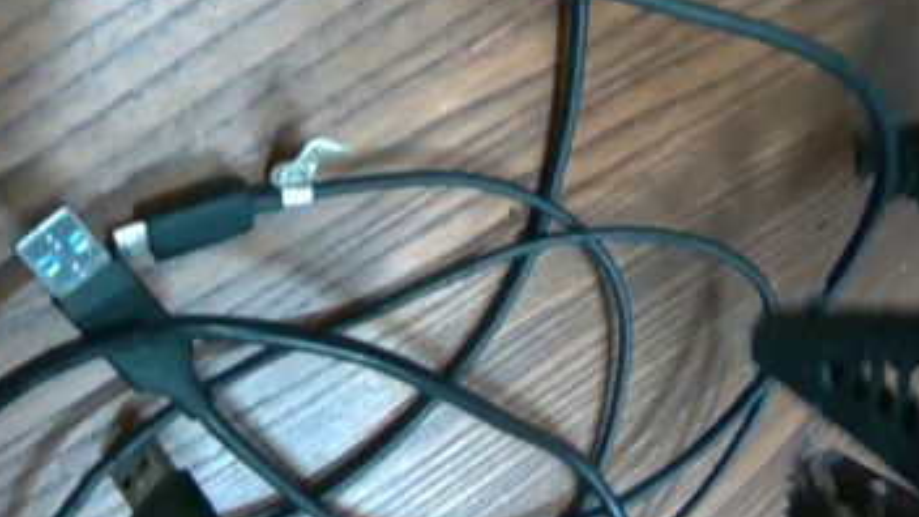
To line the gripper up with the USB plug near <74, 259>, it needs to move 55 mm left.
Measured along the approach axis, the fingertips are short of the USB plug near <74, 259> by 59 mm.
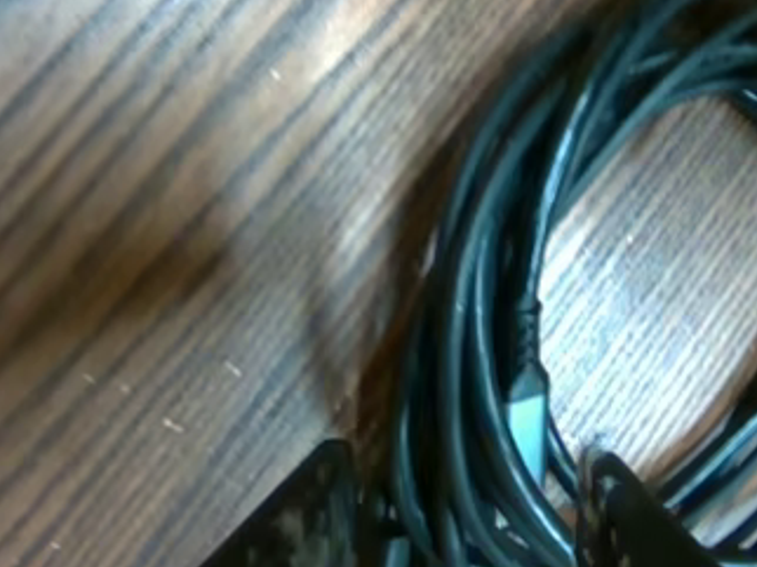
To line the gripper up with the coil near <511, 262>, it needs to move 7 mm right.
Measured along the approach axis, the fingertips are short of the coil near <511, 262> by 42 mm.
